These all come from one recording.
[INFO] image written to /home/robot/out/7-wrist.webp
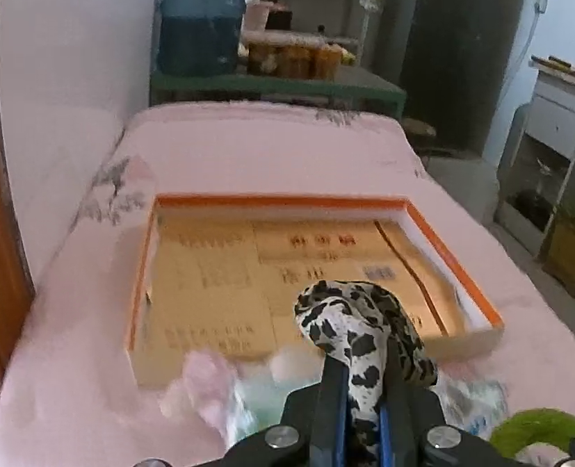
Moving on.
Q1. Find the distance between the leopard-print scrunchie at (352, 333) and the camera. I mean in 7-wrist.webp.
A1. About 10.4 centimeters

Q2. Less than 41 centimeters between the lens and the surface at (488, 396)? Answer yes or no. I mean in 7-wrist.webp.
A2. Yes

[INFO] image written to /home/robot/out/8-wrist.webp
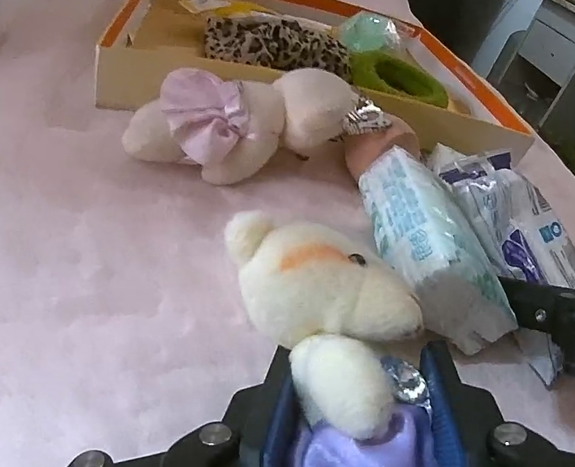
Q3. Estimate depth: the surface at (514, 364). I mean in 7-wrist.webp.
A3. About 32.2 centimeters

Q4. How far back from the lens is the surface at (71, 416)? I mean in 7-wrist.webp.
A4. About 24.8 centimeters

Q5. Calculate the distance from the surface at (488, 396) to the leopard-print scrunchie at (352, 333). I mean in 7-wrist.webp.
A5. About 22.3 centimeters

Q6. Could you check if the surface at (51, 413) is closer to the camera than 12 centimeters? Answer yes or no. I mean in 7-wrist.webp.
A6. No

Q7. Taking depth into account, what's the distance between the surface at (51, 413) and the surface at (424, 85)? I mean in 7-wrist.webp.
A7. About 239.7 centimeters

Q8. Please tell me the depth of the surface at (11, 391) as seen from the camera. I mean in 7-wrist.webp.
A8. About 25.7 centimeters

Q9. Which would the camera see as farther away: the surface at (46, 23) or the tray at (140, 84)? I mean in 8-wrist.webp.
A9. The surface at (46, 23)

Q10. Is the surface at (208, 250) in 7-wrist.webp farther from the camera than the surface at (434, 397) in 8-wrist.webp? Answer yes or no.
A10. Yes

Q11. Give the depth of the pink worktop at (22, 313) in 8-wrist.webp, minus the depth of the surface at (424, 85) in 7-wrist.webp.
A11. -212.0 centimeters

